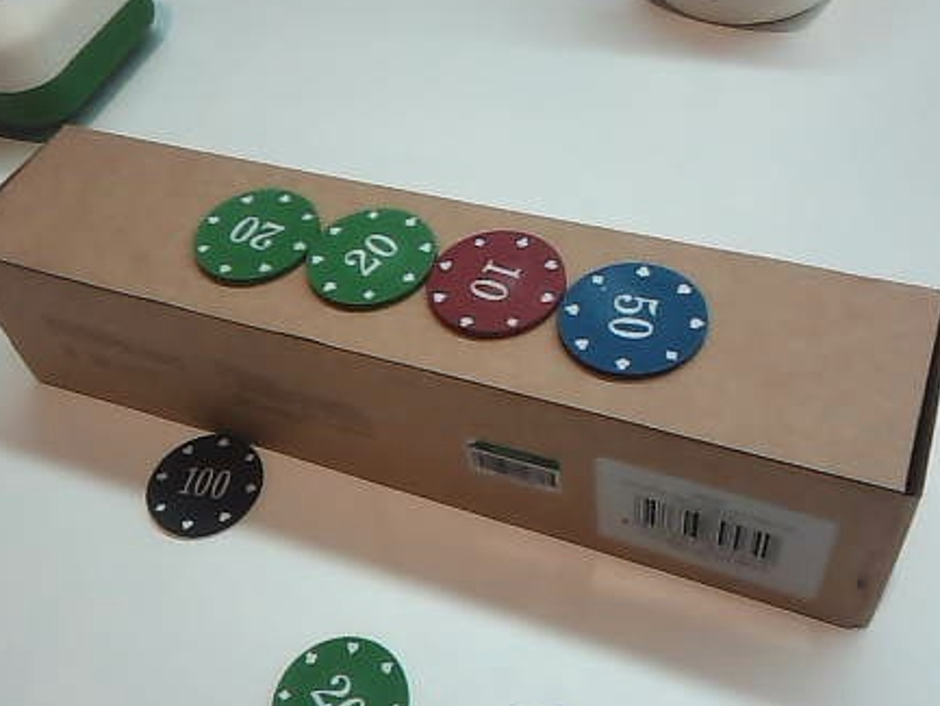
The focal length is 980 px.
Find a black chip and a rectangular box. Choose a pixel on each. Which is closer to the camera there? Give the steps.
Black chip: pixel (205, 481), depth ≈ 32.5 cm
Rectangular box: pixel (398, 396), depth ≈ 27.1 cm
Compare the depths: 27.1 < 32.5
Closer: rectangular box
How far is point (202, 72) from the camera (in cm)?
46.8
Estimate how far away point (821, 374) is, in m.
0.238
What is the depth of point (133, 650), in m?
0.293
